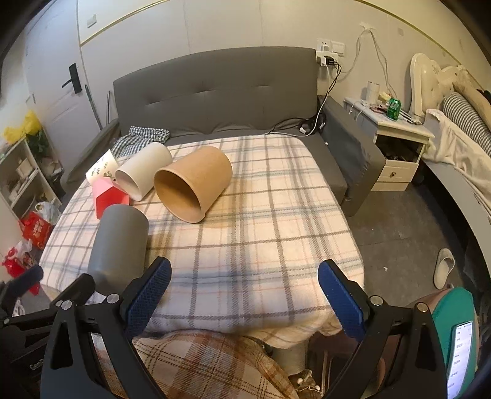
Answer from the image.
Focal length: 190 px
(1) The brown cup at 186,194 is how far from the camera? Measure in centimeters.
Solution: 29.2 cm
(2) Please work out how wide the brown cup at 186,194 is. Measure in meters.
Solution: 0.074 m
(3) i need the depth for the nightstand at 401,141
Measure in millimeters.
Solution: 903 mm
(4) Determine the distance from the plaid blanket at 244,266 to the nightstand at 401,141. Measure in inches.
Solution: 53.8 in
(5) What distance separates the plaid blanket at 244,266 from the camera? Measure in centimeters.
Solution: 20.9 cm
